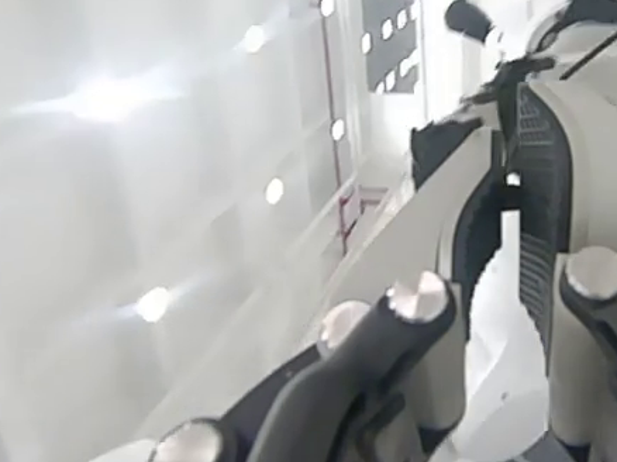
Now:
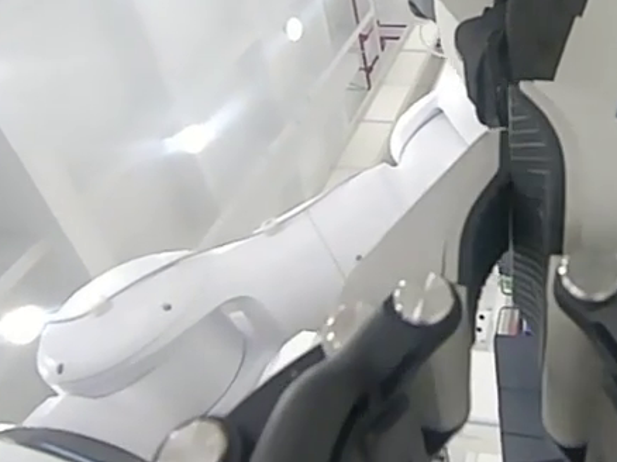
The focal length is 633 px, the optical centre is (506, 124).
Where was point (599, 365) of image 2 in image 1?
on the gripper
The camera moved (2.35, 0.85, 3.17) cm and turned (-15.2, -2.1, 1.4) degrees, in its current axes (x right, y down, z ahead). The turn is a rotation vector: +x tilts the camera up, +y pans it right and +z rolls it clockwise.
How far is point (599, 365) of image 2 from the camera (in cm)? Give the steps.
Same point in image 1: it moves with the camera, so can't triangulate
Estimated depth ≈ 8.6 cm
